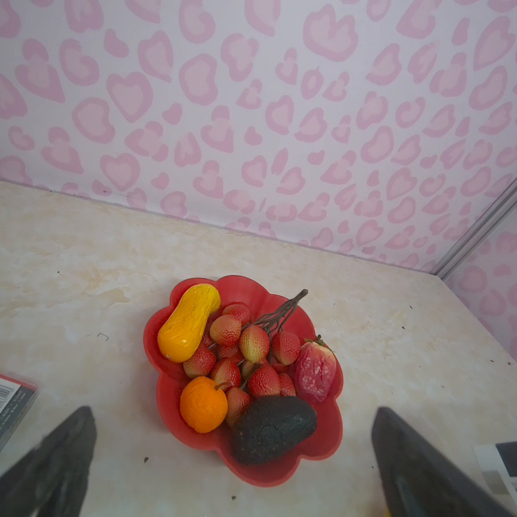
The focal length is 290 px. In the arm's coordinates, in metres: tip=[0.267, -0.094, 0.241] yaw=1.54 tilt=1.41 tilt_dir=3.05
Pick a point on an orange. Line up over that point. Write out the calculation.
Orange: pixel (203, 404)
Spot straight below the gripper: below the picture
Gap right in the picture ≈ 0.037 m
Gap up in the picture ≈ 0.107 m
Picture right, in the arm's axes = (cos(yaw), sin(yaw)) = (cos(1.54), sin(1.54)) = (0.031, 1.000)
Picture up, in the arm's axes = (-sin(yaw), cos(yaw)) = (-1.000, 0.031)
Move = gap right × picture right + gap up × picture up = 0.037 × (0.031, 1.000) + 0.107 × (-1.000, 0.031) = (-0.106, 0.040) m
Target = tip + move = (0.267, -0.094) + (-0.106, 0.040) = (0.161, -0.054) m
Length of the move = √((-0.106)² + 0.040²) = 0.113 m
Lined up before moving (within 0.02 m)? 0.113 ≥ 0.02, so no
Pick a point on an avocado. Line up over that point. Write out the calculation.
Avocado: pixel (277, 422)
Spot straight below the gripper: below the picture
Gap right in the picture ≈ 0.108 m
Gap up in the picture ≈ 0.092 m
Picture right, in the arm's axes = (cos(yaw), sin(yaw)) = (cos(1.54), sin(1.54)) = (0.031, 1.000)
Picture up, in the arm's axes = (-sin(yaw), cos(yaw)) = (-1.000, 0.031)
Move = gap right × picture right + gap up × picture up = 0.108 × (0.031, 1.000) + 0.092 × (-1.000, 0.031) = (-0.089, 0.111) m
Target = tip + move = (0.267, -0.094) + (-0.089, 0.111) = (0.178, 0.017) m
Length of the move = √((-0.089)² + 0.111²) = 0.142 m
Lined up before moving (within 0.02 m)? 0.142 ≥ 0.02, so no
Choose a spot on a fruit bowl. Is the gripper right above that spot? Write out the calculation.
Fruit bowl: pixel (237, 288)
Spot straight below the gripper: below the picture
Gap right in the picture ≈ 0.080 m
Gap up in the picture ≈ 0.288 m
Picture right, in the arm's axes = (cos(yaw), sin(yaw)) = (cos(1.54), sin(1.54)) = (0.031, 1.000)
Picture up, in the arm's axes = (-sin(yaw), cos(yaw)) = (-1.000, 0.031)
Move = gap right × picture right + gap up × picture up = 0.080 × (0.031, 1.000) + 0.288 × (-1.000, 0.031) = (-0.286, 0.089) m
Target = tip + move = (0.267, -0.094) + (-0.286, 0.089) = (-0.019, -0.005) m
Length of the move = √((-0.286)² + 0.089²) = 0.300 m
Lined up (within 0.02 m)? 0.300 ≥ 0.02, so no
